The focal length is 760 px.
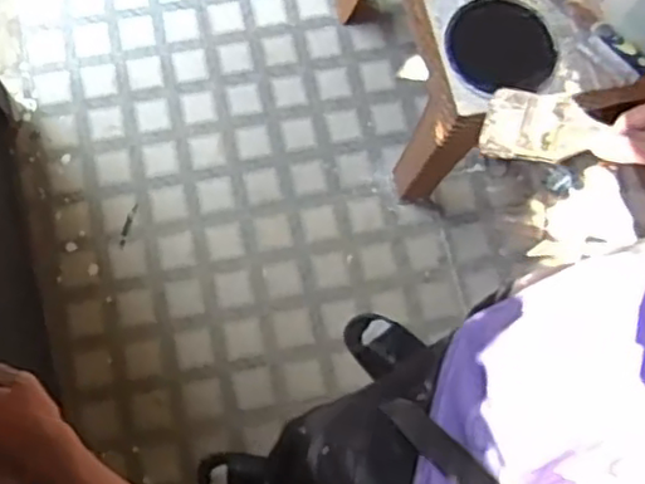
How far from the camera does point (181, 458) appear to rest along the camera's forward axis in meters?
1.465

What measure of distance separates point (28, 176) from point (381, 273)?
30.50 inches

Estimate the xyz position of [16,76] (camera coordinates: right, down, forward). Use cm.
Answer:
(-68.0, -36.9, 162.6)

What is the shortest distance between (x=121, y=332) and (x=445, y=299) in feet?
2.185

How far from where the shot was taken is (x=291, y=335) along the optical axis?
5.183 ft

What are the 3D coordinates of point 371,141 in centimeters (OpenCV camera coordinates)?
(10.6, -22.3, 169.5)

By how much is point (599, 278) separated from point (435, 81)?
0.709 meters

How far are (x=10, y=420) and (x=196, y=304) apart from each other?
0.972 m

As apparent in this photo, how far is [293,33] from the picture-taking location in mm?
1728

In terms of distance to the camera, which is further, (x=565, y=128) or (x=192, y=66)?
(x=192, y=66)

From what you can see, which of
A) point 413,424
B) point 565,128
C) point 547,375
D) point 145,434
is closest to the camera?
point 547,375

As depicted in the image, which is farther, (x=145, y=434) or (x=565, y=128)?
(x=145, y=434)

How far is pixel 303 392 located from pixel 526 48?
77.5cm

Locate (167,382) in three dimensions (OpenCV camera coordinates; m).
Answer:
(-0.308, 0.278, 1.519)

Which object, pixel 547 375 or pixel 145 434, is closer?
pixel 547 375

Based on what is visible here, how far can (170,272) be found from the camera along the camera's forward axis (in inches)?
62.08

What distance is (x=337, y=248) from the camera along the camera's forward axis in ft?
5.360

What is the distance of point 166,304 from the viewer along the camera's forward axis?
5.110 feet

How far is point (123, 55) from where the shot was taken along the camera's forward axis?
1.658 meters

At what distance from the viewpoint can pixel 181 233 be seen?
1598 mm

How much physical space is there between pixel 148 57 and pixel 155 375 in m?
0.697

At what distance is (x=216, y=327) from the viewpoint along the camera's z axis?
5.131 feet

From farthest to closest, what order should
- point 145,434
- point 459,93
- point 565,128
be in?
point 145,434 > point 459,93 > point 565,128
